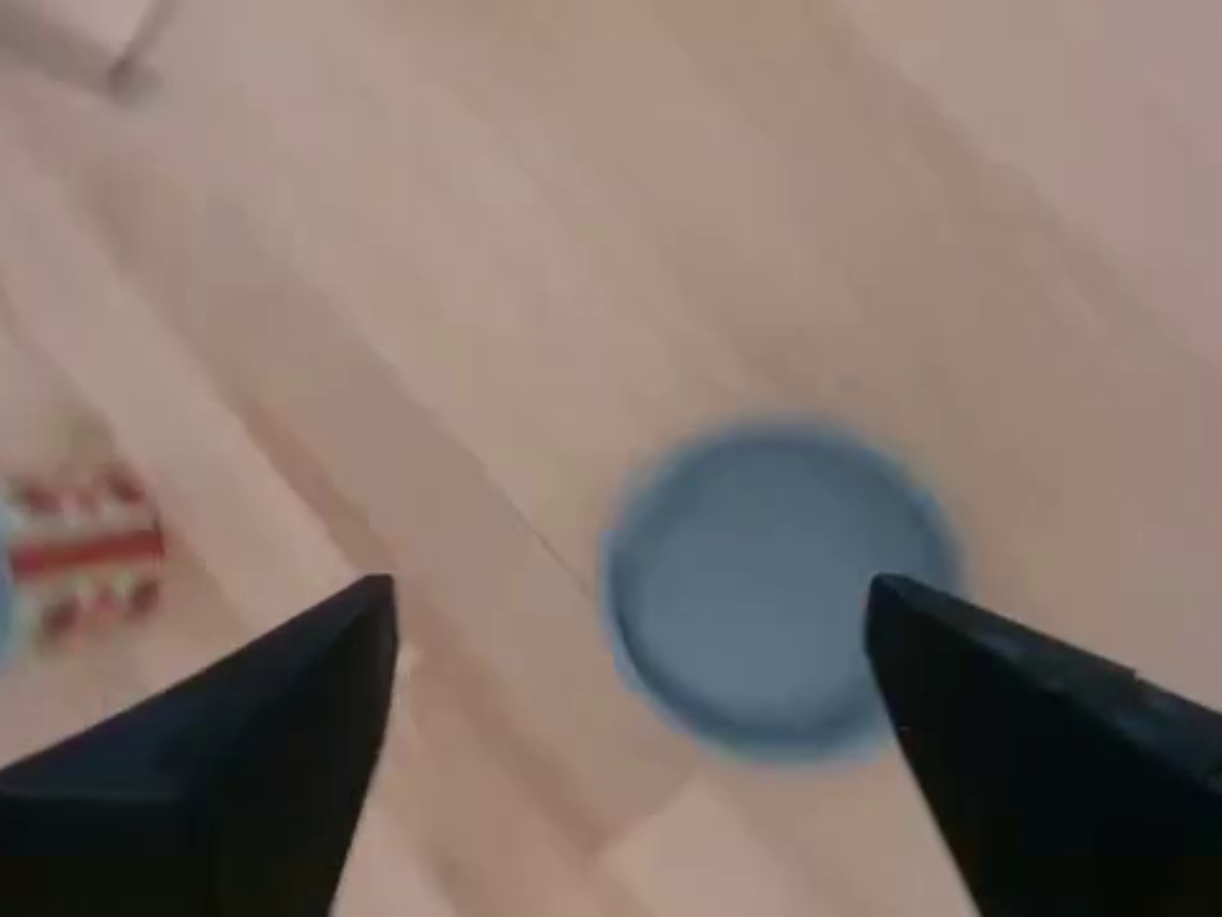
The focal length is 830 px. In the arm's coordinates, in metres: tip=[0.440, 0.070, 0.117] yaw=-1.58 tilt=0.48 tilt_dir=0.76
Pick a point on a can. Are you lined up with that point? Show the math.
Can: at (16, 564)
Where the gripper would land: (756, 526)
Gap right in the image: about -0.199 m
Gap up in the image: about -0.013 m
Image right, in the arm's axes = (cos(yaw), sin(yaw)) = (cos(-1.58), sin(-1.58)) = (-0.009, -1.000)
Image up, in the arm's axes = (-sin(yaw), cos(yaw)) = (1.000, -0.009)
Move = gap right * image right + gap up * image up = -0.199 * (-0.009, -1.000) + (-0.013) * (1.000, -0.009) = (-0.011, 0.199) m
Target = tip + move = (0.440, 0.070) + (-0.011, 0.199) = (0.429, 0.269) m
Distance to move = sqrt((-0.011)^2 + 0.199^2) = 0.199 m
Lined up (within 0.02 m)? 0.199 >= 0.02, so no
